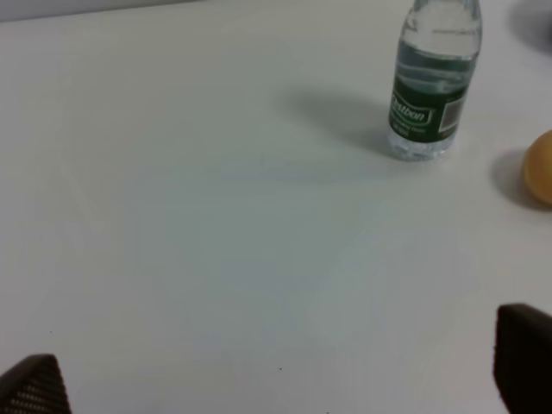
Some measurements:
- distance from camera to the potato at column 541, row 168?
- 16.3 inches
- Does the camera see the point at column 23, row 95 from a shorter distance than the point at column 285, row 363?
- nope
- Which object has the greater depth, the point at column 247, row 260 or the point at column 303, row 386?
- the point at column 247, row 260
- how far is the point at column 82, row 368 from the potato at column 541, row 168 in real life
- 14.7 inches
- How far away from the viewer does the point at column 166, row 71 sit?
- 23.3 inches
